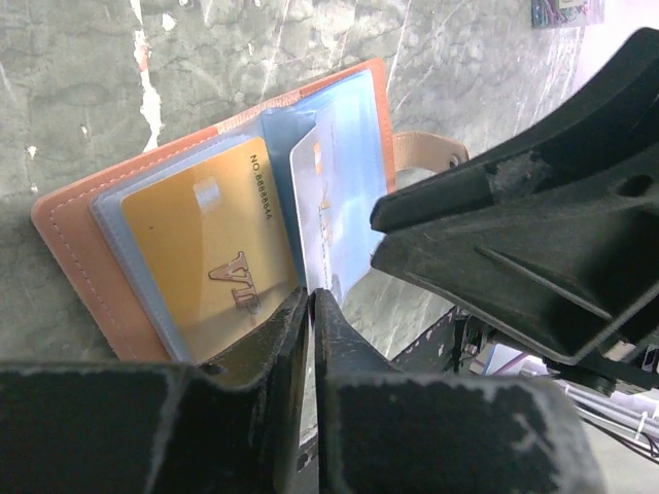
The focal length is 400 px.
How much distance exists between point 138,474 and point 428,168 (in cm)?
21.8

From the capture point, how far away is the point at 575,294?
0.439 ft

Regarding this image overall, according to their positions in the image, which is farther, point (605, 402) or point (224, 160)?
point (605, 402)

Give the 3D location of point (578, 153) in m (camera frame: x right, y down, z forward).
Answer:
(0.093, -0.036, 0.149)

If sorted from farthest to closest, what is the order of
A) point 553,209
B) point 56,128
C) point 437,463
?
point 553,209, point 56,128, point 437,463

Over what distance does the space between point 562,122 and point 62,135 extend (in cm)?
16.3

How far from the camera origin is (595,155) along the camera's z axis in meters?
0.15

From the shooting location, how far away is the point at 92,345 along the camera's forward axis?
0.12 m

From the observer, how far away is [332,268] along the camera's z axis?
0.559ft

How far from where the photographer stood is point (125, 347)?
12.4 cm

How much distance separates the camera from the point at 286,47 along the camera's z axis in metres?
0.15

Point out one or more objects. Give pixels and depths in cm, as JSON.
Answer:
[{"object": "orange cover", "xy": [67, 237], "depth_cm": 10.4}, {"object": "gold VIP card", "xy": [206, 257], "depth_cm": 13.6}]

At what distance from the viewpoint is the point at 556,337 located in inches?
5.73

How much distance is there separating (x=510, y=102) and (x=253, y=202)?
1.002 ft

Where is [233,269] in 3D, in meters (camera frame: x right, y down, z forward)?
(-0.034, 0.007, 0.146)

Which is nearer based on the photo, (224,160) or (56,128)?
(56,128)

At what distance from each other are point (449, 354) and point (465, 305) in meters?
0.26

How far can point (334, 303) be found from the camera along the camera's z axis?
0.12 m
